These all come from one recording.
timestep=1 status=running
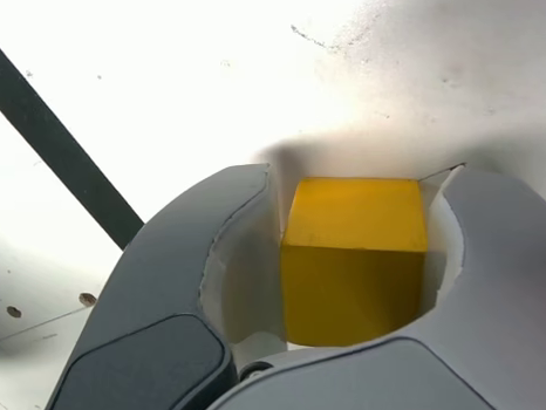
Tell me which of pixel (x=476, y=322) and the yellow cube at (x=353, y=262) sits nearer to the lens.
pixel (x=476, y=322)
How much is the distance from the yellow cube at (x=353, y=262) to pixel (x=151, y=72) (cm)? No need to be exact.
9 centimeters
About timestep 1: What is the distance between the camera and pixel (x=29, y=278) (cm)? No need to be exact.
22 centimeters
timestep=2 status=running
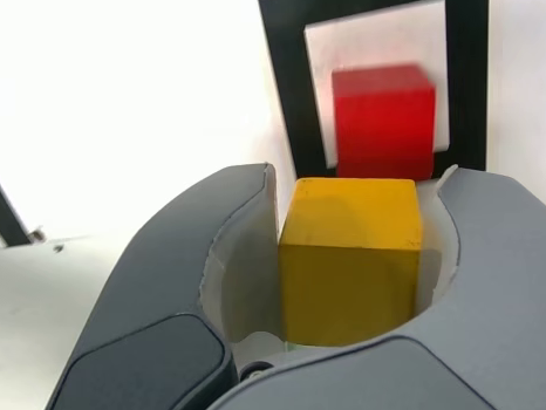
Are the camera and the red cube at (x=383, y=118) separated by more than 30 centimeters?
no
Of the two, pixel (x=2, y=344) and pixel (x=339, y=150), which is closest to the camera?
pixel (x=339, y=150)
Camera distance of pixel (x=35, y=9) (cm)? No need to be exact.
21 centimeters
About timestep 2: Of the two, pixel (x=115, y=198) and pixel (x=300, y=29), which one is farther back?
pixel (x=115, y=198)
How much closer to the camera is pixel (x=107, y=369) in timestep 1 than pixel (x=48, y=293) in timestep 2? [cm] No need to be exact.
24 centimeters
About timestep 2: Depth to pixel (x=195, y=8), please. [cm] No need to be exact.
21 centimeters
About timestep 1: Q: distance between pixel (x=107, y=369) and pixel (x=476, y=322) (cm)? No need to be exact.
5 centimeters
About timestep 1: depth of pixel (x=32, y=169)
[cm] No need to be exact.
18 centimeters
